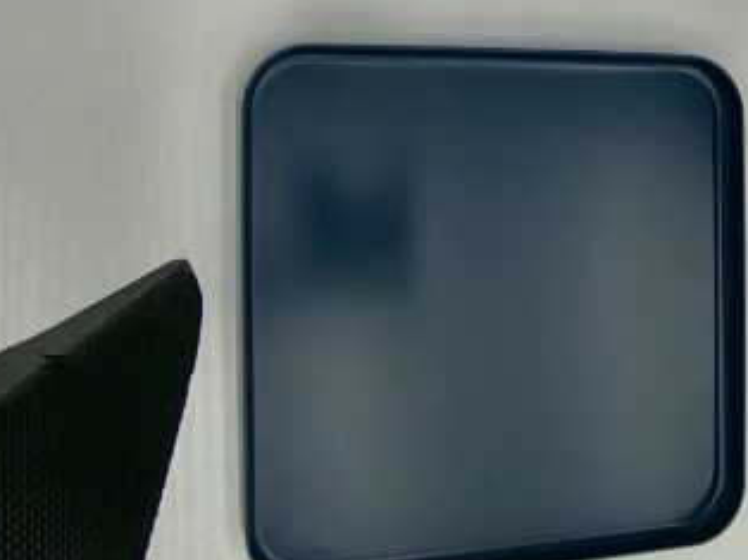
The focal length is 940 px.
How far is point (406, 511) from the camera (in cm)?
32.8
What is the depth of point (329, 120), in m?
0.320
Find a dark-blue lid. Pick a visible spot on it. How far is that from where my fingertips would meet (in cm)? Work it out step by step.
Where the fingertips would meet: at (483, 284), depth ≈ 14.9 cm
Dark-blue lid: at (494, 308), depth ≈ 33.8 cm
Forward = object depth − fingertip depth = 33.8 − 14.9 = 18.9 cm
Right of the fingertips ≈ 0.0 cm
Down from the fingertips ≈ 3.2 cm
Total distance = √(forward² + right² + down²) = √(18.9² + 0.0² + 3.2²) = 19.2 cm
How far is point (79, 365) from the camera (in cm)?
10.6
